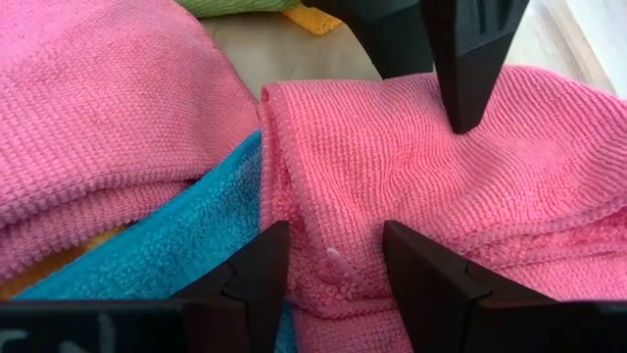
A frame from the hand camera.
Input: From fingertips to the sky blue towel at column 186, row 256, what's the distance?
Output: Looks like 0.050 m.
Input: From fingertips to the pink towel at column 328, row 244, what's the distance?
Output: Looks like 0.008 m.
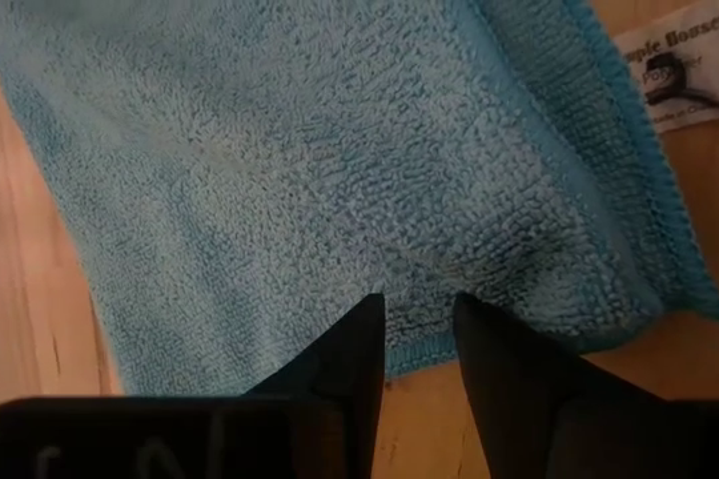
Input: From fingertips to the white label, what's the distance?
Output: Looks like 0.077 m.
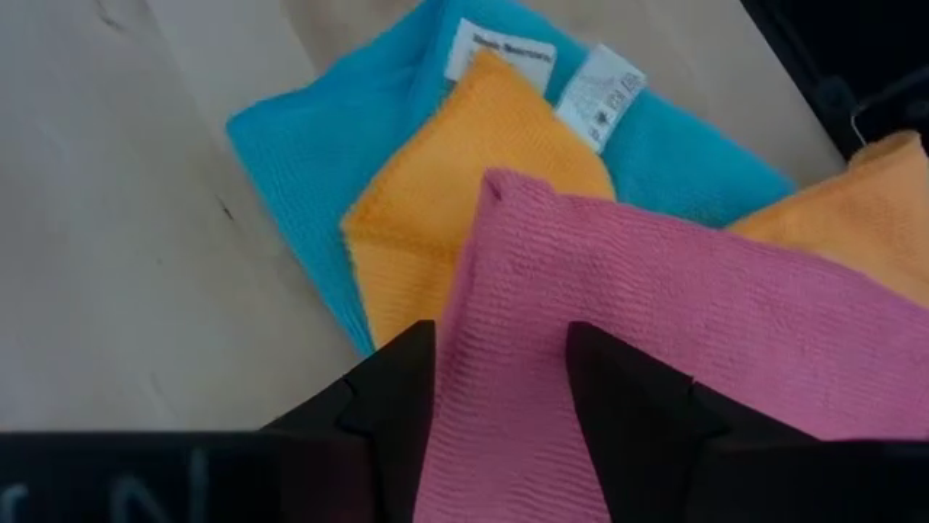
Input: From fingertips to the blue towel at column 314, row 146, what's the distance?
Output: Looks like 0.088 m.
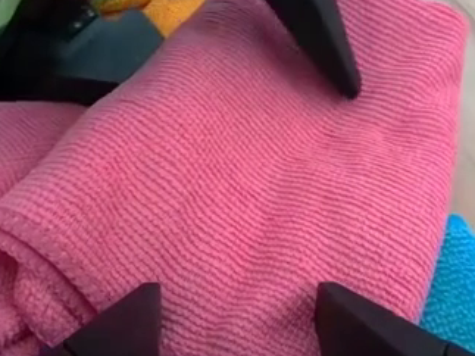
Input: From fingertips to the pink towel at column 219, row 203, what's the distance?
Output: Looks like 0.024 m.
